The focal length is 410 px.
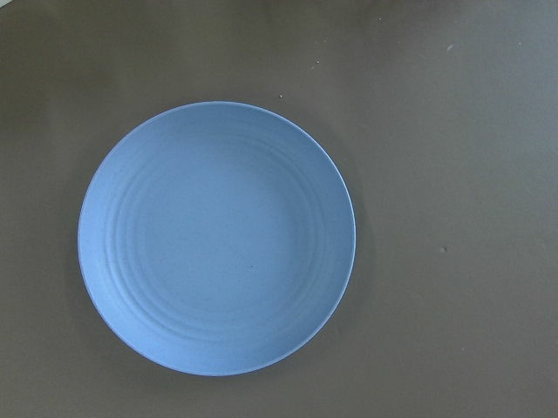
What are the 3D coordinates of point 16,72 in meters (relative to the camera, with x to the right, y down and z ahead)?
(-0.232, -0.122, 0.355)

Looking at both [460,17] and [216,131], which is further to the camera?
[460,17]

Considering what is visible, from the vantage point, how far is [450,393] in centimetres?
36.2

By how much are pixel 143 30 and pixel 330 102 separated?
0.183 meters

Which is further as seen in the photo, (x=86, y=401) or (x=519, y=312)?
(x=519, y=312)

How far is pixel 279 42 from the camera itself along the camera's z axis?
381 millimetres

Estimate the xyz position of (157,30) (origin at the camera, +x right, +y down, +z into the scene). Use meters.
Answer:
(-0.112, -0.165, 0.371)

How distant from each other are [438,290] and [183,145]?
264 millimetres

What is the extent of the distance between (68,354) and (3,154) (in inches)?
7.09

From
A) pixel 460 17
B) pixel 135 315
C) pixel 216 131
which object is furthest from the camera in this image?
pixel 460 17

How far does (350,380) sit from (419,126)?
24.1 cm

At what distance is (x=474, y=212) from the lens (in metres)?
0.381

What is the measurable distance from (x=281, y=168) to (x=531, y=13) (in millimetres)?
305

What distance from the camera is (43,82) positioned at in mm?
356

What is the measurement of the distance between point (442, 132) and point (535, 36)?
14.6 cm

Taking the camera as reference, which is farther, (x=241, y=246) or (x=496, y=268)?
(x=496, y=268)

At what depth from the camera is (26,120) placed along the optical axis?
352 mm

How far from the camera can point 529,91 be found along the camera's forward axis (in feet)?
1.310

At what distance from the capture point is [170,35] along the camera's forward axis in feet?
1.218

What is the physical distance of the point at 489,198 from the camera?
15.12 inches

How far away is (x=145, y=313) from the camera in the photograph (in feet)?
1.104

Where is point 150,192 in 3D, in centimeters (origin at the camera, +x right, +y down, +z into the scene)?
(-11.1, -1.7, 35.0)

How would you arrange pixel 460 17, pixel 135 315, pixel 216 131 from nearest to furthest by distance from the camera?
pixel 135 315, pixel 216 131, pixel 460 17
